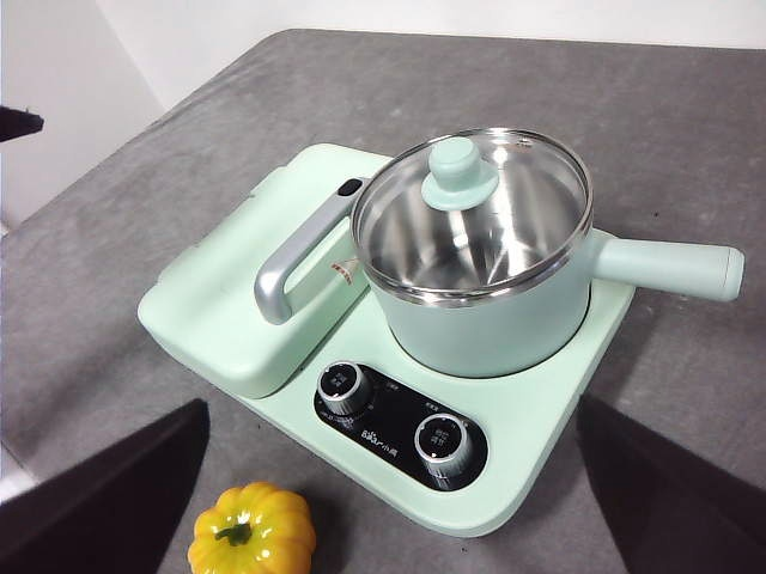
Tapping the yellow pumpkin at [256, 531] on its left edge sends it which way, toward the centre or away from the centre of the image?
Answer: Toward the centre.
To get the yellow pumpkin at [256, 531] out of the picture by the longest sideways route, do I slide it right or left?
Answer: Right.
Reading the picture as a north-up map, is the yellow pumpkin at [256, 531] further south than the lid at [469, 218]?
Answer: Yes.
